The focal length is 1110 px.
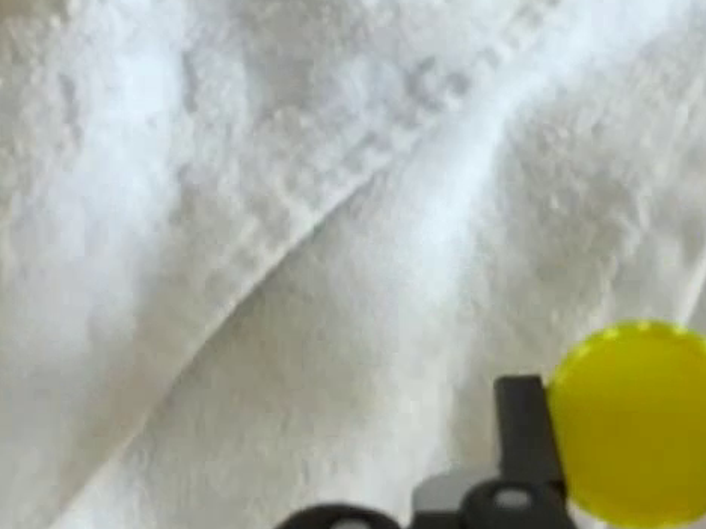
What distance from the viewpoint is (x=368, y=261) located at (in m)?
0.179

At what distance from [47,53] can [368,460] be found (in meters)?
0.084

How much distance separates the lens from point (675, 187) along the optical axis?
7.19 inches

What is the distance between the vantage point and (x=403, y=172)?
6.86 inches

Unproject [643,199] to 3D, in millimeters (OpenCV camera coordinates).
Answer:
(49, -11, 183)

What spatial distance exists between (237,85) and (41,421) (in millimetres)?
59

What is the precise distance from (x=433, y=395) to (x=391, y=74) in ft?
0.193

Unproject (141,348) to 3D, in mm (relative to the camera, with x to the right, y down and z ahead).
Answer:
(-32, 13, 174)

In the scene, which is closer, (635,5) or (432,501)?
(432,501)

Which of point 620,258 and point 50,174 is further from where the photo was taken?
point 620,258

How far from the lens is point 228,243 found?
0.561ft

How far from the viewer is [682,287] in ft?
0.600

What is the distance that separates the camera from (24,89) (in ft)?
0.505

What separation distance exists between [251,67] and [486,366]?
0.217ft

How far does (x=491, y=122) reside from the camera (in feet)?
0.584

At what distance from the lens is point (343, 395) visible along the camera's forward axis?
0.607ft

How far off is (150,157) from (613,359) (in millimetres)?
73

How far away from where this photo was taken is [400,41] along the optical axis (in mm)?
157

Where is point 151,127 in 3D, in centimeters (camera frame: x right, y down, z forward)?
(-2.9, -2.0, 16.3)

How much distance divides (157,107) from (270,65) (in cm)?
1.7
